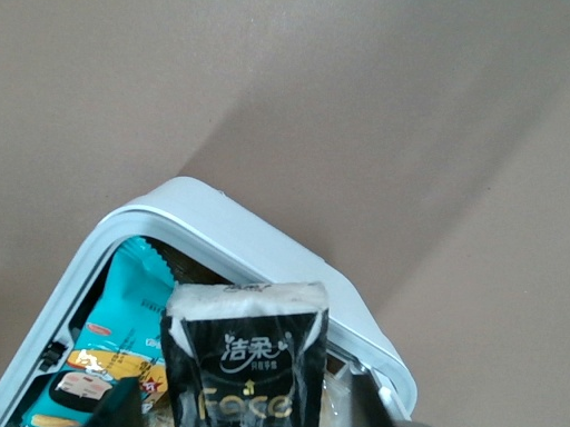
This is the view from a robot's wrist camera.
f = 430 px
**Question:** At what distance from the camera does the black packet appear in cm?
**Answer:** 13.6

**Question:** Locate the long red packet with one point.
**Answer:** long red packet not found

